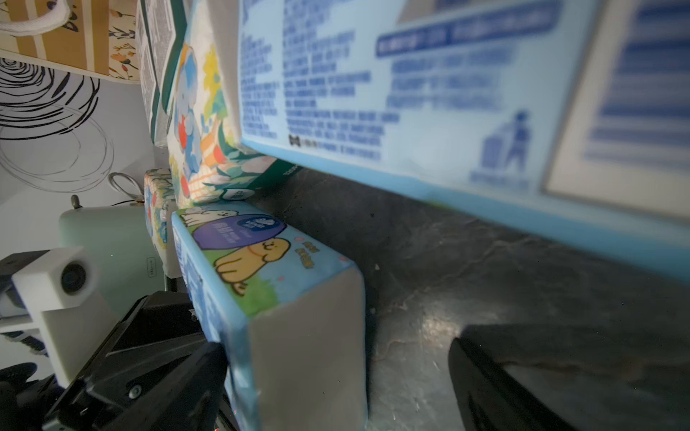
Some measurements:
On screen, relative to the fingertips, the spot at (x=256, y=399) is lower.
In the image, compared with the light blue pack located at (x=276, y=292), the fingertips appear lower.
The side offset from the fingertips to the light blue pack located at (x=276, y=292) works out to 22mm left.
